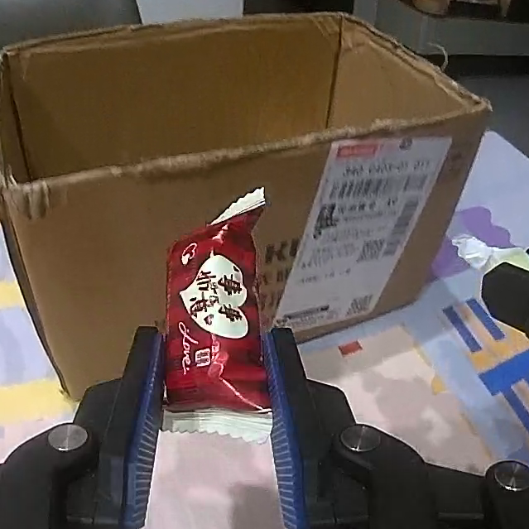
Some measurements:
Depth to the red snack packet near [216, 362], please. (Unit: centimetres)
10.8

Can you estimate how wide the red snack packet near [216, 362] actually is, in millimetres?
21

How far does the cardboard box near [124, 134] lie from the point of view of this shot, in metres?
0.332

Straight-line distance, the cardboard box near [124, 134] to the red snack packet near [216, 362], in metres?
0.247

